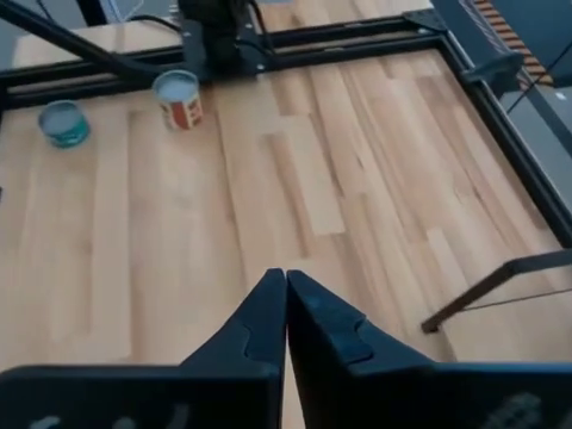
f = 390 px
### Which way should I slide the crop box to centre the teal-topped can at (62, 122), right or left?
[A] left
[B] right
A

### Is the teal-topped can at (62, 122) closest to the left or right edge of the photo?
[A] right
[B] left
B

